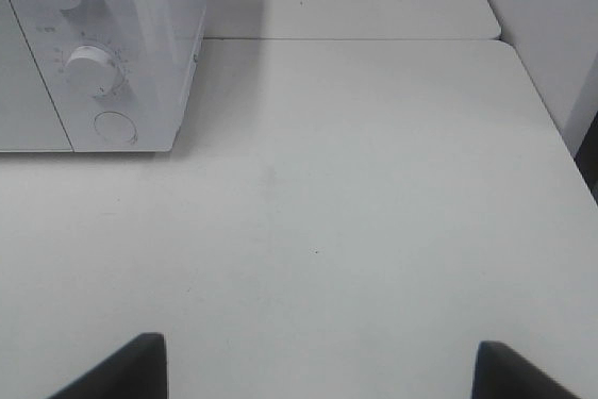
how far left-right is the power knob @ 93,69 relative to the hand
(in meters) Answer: left: 0.176 m
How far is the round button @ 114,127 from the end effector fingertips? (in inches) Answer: 16.8 in
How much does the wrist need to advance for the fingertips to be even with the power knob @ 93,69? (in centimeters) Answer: 34.3 cm
